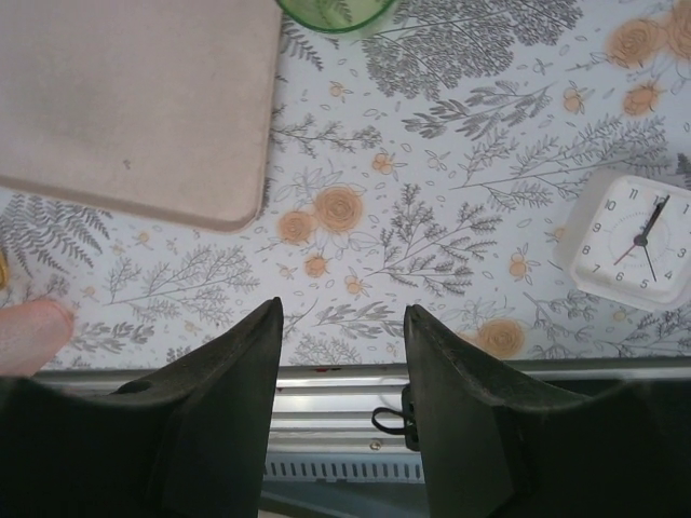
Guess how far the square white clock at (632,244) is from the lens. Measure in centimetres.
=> 30.3 cm
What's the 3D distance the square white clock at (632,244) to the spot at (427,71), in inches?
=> 7.7 in
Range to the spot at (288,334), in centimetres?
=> 40.2 cm
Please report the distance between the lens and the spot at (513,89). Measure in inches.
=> 12.2 in
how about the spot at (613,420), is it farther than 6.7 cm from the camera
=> no
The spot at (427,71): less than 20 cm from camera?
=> no
